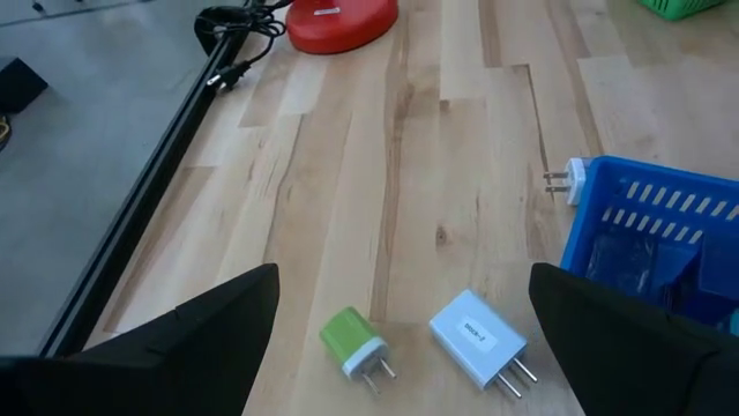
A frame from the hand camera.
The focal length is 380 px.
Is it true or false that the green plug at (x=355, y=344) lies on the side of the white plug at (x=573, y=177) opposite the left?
false
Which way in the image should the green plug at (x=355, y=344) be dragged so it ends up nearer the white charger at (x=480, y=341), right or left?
right
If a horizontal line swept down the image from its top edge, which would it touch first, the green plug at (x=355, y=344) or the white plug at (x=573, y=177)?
the white plug
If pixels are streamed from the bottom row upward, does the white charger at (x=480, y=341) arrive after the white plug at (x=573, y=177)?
no
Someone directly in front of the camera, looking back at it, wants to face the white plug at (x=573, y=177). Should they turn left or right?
left
